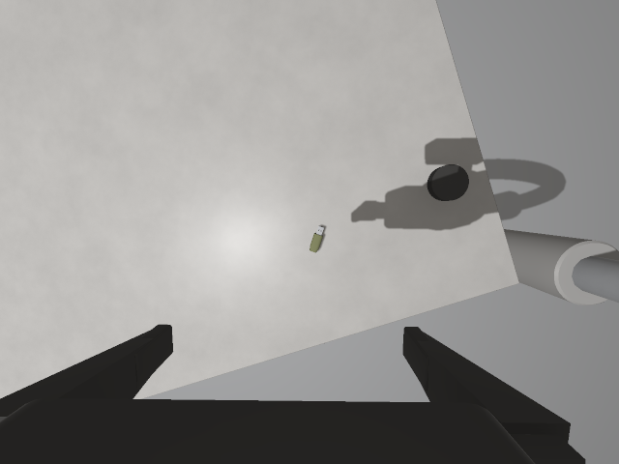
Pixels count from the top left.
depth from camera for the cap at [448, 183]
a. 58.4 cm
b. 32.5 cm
b
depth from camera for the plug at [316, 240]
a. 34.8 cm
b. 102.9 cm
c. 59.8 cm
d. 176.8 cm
a
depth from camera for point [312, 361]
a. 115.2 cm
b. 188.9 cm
a
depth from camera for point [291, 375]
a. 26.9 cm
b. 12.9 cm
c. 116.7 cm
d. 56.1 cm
c
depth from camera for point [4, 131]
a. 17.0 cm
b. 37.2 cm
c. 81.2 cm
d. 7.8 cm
b
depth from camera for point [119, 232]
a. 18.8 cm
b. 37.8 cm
b
